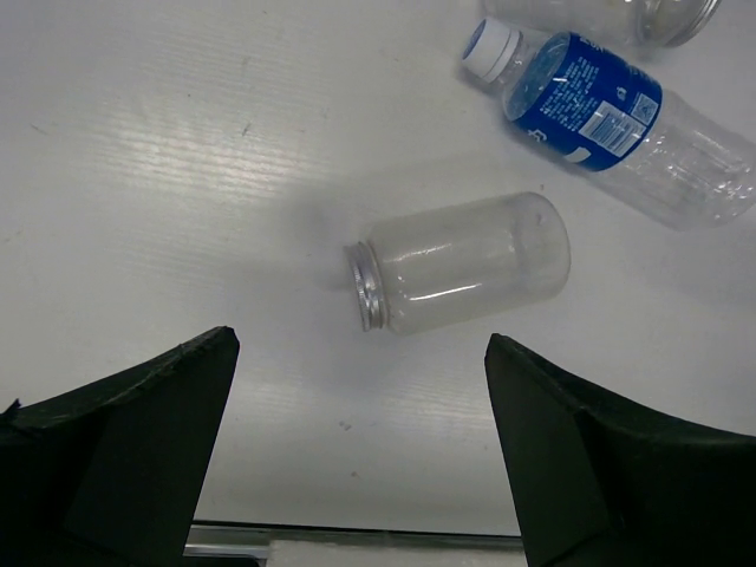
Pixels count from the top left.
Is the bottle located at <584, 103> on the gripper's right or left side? The bottle located at <584, 103>? right.
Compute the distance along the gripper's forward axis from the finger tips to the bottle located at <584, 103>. Close to 16.5 centimetres.
